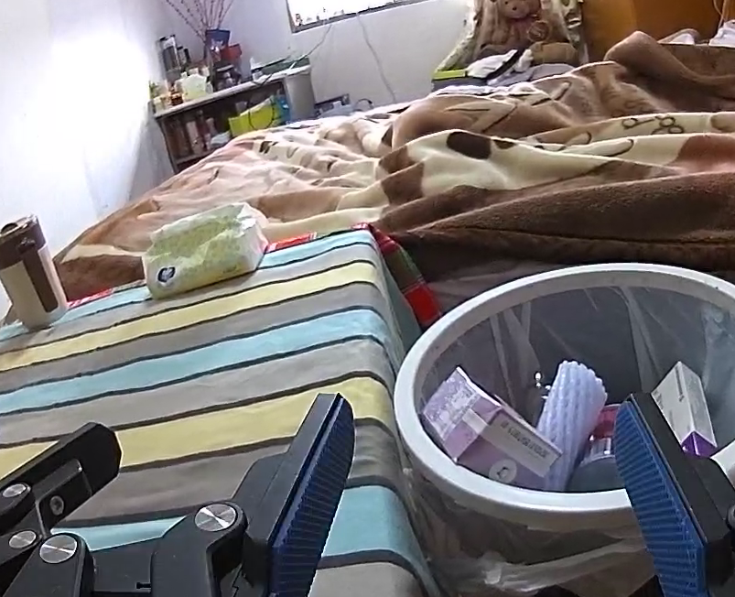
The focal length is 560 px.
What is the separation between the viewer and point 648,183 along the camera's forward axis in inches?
24.23

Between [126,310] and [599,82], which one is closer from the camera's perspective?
[126,310]

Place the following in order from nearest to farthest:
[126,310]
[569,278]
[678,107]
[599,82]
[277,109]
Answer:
[569,278] < [126,310] < [678,107] < [599,82] < [277,109]

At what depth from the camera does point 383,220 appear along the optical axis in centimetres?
77.5

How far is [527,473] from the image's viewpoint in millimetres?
271

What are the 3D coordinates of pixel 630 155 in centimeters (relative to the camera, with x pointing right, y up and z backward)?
(41.5, 23.0, -81.0)

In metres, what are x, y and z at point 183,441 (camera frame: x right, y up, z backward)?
(-0.127, -0.096, -0.359)

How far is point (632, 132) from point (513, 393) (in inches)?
27.37

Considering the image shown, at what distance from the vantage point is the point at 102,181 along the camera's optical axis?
2118mm

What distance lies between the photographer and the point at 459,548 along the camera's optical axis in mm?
279

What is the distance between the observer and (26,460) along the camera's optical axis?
385 mm

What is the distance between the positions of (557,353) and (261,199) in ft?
2.478

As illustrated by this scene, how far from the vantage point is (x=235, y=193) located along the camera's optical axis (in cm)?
119.9

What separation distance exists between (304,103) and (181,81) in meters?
0.642

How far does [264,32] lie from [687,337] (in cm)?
287.4

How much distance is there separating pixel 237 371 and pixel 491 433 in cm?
22.6

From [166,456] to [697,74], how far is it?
110.6 centimetres

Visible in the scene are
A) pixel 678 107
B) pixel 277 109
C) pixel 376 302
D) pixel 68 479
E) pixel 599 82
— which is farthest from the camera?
pixel 277 109

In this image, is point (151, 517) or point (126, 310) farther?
point (126, 310)

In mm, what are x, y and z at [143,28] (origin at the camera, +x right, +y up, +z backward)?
(-1183, 1296, -2437)

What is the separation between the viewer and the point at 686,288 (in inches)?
13.71

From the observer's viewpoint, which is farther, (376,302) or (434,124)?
(434,124)

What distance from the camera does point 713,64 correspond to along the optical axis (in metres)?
0.920
